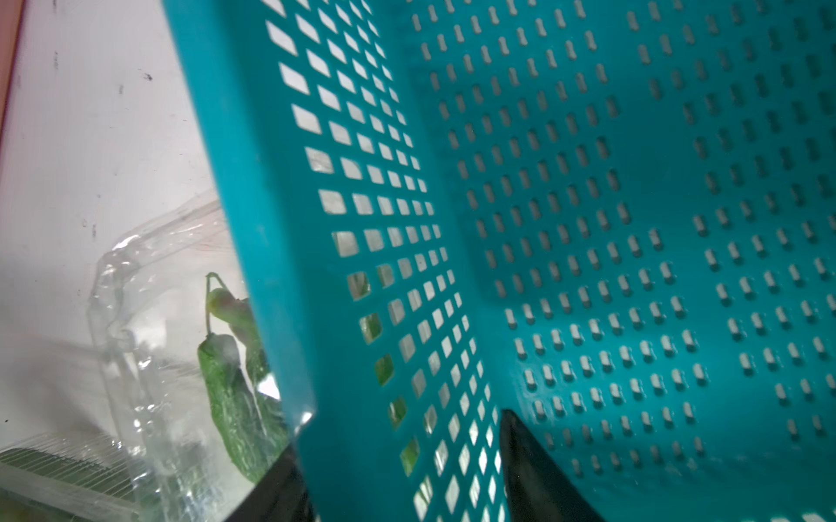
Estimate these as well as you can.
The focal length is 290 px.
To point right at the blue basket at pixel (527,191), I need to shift 5.4 centimeters to the right and 5.2 centimeters up.
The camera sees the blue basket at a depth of 14.3 centimeters.
